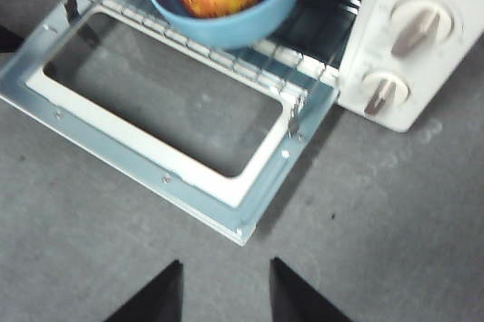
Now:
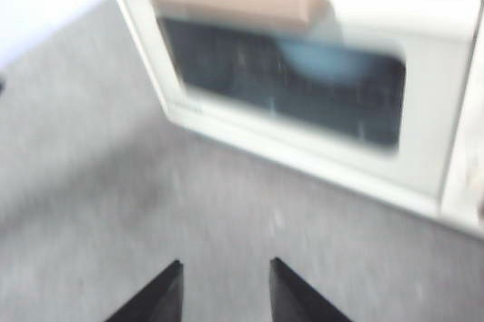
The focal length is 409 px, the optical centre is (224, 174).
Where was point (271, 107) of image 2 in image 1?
out of view
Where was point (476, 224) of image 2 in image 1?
[363, 114]
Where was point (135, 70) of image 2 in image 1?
out of view
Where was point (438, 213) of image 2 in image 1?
[338, 100]
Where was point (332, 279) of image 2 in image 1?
[249, 152]
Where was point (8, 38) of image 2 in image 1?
out of view
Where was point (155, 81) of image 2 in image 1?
out of view
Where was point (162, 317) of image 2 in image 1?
on the gripper
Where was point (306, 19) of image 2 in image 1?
out of view
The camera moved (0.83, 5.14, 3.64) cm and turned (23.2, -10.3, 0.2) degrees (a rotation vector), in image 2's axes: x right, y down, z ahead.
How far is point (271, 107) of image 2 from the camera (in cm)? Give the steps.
Match in image 1: out of view, so can't triangulate
Estimated depth ≈ 36.7 cm
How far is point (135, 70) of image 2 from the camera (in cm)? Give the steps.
Match in image 1: out of view, so can't triangulate
Estimated depth ≈ 62.8 cm
